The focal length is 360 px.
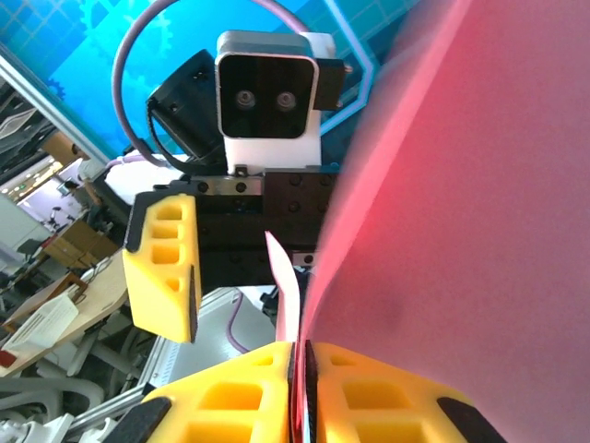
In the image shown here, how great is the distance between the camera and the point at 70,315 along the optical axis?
1650mm

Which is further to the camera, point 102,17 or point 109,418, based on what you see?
point 109,418

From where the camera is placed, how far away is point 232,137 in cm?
17.6

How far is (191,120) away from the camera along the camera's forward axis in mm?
235

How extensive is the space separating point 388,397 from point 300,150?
0.453 ft

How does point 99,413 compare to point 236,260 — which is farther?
point 99,413

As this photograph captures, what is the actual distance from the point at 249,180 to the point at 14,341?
205.3 cm

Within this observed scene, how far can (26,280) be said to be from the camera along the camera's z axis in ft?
13.72

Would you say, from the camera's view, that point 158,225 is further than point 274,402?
Yes

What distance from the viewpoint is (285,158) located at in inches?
7.44

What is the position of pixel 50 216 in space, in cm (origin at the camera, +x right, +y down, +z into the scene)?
(-318.3, -11.4, 462.2)

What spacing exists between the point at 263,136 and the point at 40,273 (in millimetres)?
5146

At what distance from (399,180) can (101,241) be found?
4952 millimetres

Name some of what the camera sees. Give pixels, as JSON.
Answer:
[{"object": "sheet", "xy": [461, 222]}]

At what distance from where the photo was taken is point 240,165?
0.619 ft

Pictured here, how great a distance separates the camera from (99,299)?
1631 millimetres

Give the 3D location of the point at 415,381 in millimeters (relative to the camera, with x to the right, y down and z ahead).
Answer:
(23, 30, 68)

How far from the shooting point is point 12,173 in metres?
4.15
